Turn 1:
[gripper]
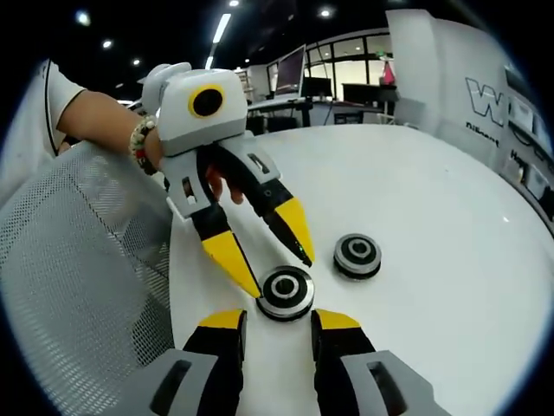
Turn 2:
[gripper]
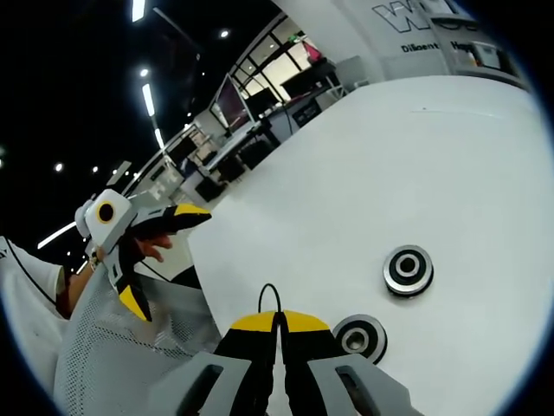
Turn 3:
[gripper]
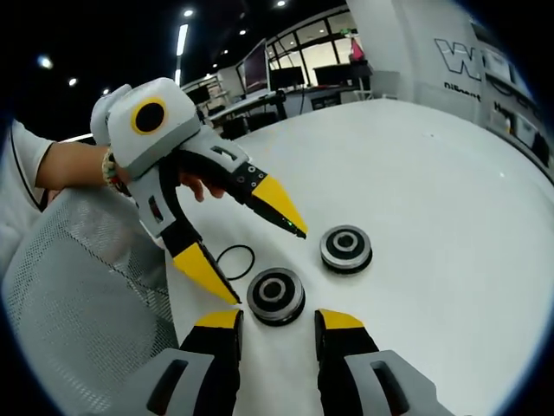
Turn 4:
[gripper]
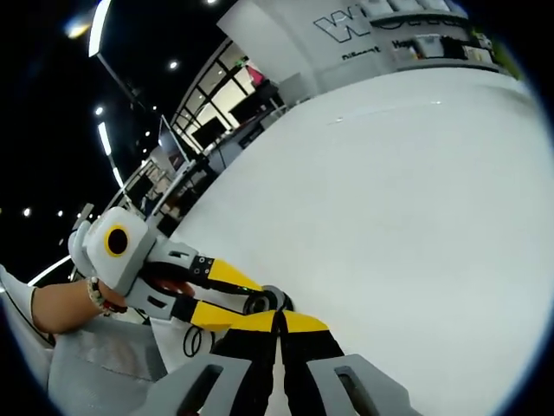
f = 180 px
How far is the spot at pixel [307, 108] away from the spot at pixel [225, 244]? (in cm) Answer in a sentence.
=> The Euclidean distance from the spot at pixel [307, 108] to the spot at pixel [225, 244] measures 71.8 centimetres.
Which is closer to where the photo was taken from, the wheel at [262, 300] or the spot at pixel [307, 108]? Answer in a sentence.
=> The wheel at [262, 300] and the spot at pixel [307, 108] differ in depth, and the closer of them is the wheel at [262, 300].
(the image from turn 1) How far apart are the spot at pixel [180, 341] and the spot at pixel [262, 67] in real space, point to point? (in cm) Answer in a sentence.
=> The estimated distance from the spot at pixel [262, 67] to the spot at pixel [180, 341] is 595.9 centimetres.
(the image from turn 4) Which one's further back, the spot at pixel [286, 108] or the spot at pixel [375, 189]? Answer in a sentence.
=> Ranking the spot at pixel [286, 108] and the spot at pixel [375, 189] by depth, the farther comes out as the spot at pixel [286, 108].
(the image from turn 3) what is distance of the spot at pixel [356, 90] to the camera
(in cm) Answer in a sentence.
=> The spot at pixel [356, 90] sits 174.1 centimetres from the camera.
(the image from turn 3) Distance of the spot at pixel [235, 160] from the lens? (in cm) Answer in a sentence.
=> From the lens, the spot at pixel [235, 160] is about 12.7 centimetres away.
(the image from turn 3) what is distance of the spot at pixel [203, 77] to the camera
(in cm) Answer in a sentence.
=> The range from the camera to the spot at pixel [203, 77] is 378.1 centimetres.
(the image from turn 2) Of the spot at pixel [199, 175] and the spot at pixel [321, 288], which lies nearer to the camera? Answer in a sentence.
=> Comparing the spot at pixel [199, 175] and the spot at pixel [321, 288], the smaller distance from the camera belongs to the spot at pixel [321, 288].
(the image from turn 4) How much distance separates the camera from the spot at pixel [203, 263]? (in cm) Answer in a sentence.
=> Along the camera's viewing axis, the spot at pixel [203, 263] is 14.7 centimetres out.
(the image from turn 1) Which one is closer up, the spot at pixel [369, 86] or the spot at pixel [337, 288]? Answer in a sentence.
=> Between the spot at pixel [369, 86] and the spot at pixel [337, 288], the one more in the foreground is the spot at pixel [337, 288].
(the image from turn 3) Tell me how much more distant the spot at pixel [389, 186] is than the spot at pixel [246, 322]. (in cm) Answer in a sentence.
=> Along the optical axis, the spot at pixel [389, 186] lies beyond the spot at pixel [246, 322] by 7.4 centimetres.
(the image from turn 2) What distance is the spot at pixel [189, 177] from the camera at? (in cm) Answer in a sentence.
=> The spot at pixel [189, 177] is at a depth of 337.3 centimetres.
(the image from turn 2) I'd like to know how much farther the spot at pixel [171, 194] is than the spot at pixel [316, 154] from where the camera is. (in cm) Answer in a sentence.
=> Along the optical axis, the spot at pixel [171, 194] lies beyond the spot at pixel [316, 154] by 433.3 centimetres.
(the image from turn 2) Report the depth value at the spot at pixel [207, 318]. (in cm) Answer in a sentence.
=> From where the picture was taken, the spot at pixel [207, 318] is about 23.8 centimetres away.
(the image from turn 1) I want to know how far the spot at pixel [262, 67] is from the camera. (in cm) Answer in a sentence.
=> The range from the camera to the spot at pixel [262, 67] is 390.9 centimetres.
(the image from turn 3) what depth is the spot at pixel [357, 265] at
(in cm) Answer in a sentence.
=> The z-distance from the camera to the spot at pixel [357, 265] is 12.2 centimetres.
